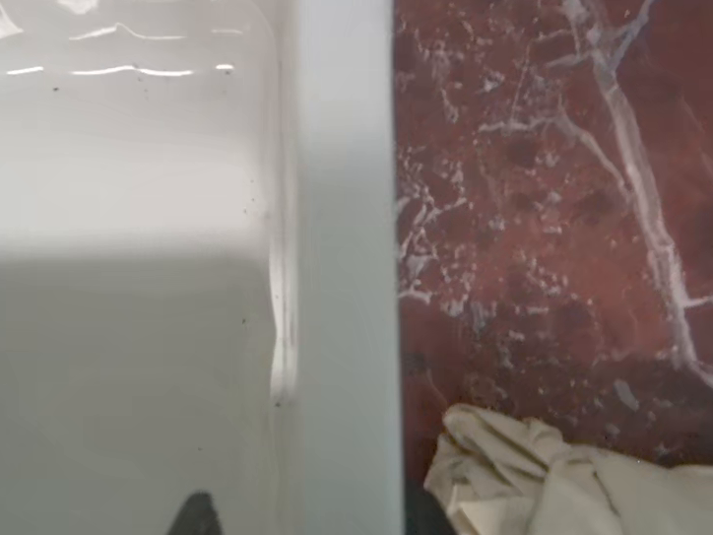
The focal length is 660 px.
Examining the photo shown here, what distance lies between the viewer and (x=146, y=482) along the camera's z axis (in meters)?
0.216

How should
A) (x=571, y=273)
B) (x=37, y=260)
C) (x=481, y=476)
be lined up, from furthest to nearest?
(x=571, y=273) > (x=37, y=260) > (x=481, y=476)

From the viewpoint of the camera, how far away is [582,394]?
232 mm

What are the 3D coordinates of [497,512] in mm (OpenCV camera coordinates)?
(33, 53, 175)

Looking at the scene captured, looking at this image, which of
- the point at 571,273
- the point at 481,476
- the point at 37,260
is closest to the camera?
the point at 481,476

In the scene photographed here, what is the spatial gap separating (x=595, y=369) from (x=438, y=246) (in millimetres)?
62

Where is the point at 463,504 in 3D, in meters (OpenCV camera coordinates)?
(0.025, 0.052, 0.177)

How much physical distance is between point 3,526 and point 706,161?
0.255 meters

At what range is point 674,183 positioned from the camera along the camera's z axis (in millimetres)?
234

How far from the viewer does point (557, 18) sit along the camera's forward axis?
9.09 inches

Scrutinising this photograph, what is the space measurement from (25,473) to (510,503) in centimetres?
14.6

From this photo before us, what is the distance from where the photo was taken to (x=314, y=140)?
80 millimetres

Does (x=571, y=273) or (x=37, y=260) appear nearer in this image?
(x=37, y=260)

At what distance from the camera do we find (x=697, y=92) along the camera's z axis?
235mm

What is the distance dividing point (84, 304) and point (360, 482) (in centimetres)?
15.9

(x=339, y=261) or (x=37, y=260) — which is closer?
(x=339, y=261)

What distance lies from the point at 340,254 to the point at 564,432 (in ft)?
0.569

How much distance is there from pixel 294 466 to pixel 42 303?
16.0 cm

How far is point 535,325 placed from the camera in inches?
9.10

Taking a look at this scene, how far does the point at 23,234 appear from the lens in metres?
0.209

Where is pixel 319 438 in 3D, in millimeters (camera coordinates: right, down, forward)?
(-5, 18, 80)

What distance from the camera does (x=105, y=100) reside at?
0.687 ft
